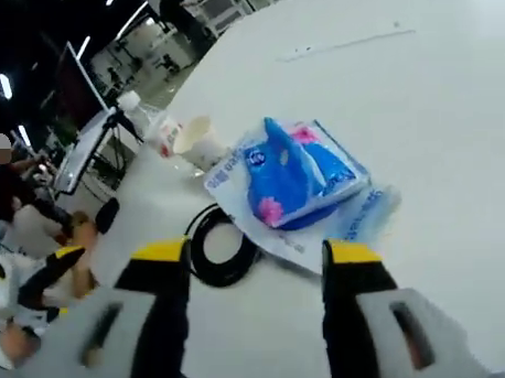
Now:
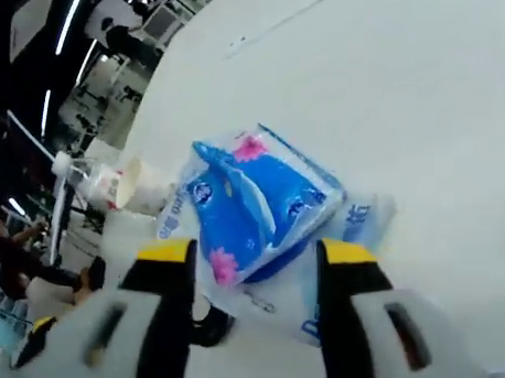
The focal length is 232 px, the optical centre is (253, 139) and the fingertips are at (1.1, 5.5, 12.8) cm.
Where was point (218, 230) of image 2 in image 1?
[268, 187]
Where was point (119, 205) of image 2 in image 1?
[177, 151]
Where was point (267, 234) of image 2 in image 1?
[316, 189]
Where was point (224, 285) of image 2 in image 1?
[268, 224]
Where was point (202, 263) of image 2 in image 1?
[246, 210]
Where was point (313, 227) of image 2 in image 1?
[344, 195]
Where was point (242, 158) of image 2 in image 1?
[296, 139]
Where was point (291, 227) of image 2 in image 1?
[330, 191]
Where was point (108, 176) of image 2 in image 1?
[171, 125]
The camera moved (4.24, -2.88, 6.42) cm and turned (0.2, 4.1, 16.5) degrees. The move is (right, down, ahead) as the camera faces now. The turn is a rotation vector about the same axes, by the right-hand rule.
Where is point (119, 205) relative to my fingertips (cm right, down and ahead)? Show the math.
Match in image 1: (177, 151)
Lens distortion: too large to triangulate
Depth ≈ 23.7 cm
Right of the camera ≈ -16.1 cm
Down from the camera ≈ 7.9 cm
Offset = (right, down, depth) − fingertips = (-16.1, 7.9, 23.7) − (1.1, 5.5, 12.8) = (-17.2, 2.4, 10.9) cm
Between the fingers? no
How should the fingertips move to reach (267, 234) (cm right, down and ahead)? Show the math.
Match in image 1: (316, 189)
Lens distortion: small
Without the rotation = (316, 189) rotated by (-0.2, -4.1, -16.5) degrees = (310, 172)
Parallax in y = 172 − 234 = -62 px
Pixels from centre = 172 − 139 = 33 px
Depth = (focal length × move down − pixels from centre × move ahead) / parallax = (232 × (-2.88) − 33 × 6.42) / (-62) = (-668.16 − 211.86) / (-62) = -880.02 / (-62) = 14.2 cm
Right of the camera ≈ 0.9 cm
Down from the camera ≈ 6.2 cm
Offset = (right, down, depth) − fingertips = (0.9, 6.2, 14.2) − (1.1, 5.5, 12.8) = (-0.2, 0.7, 1.4) cm
Between the fingers? maybe
